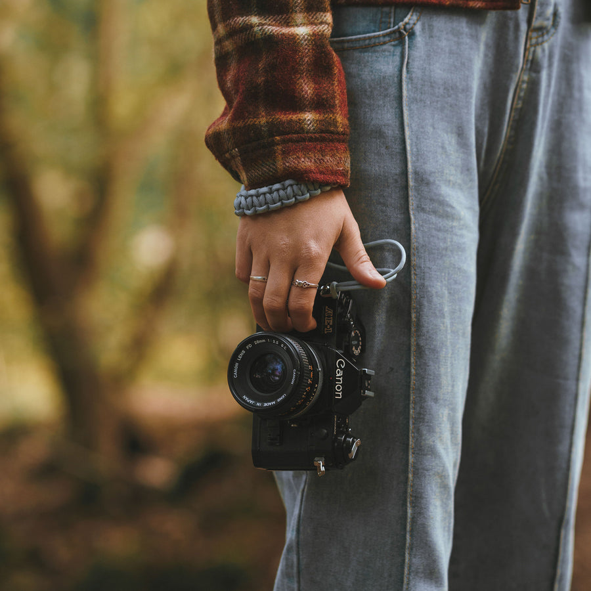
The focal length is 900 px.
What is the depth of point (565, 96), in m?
0.751
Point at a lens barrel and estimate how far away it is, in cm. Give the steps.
Pixel: (275, 375)
Edges: (229, 363), (321, 387)
Apparent span = √((321 - 229)² + (387 - 363)²) = 95 px
Real span ≈ 7.0 cm
Depth = focal length · real span / apparent span = 900 · 7.0 / 95 = 66.3 cm
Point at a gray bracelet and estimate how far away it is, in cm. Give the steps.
Pixel: (276, 197)
Edges: (234, 205), (332, 185)
Apparent span = √((332 - 234)² + (205 - 185)²) = 100 px
Real span ≈ 7.2 cm
Depth = focal length · real span / apparent span = 900 · 7.2 / 100 = 64.8 cm
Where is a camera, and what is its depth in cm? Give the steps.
Pixel: (304, 389)
Edges: (283, 469), (329, 290)
Apparent span = √((329 - 283)² + (469 - 290)²) = 185 px
Real span ≈ 13.7 cm
Depth = focal length · real span / apparent span = 900 · 13.7 / 185 = 66.6 cm
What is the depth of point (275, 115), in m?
0.645
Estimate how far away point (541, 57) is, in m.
0.719
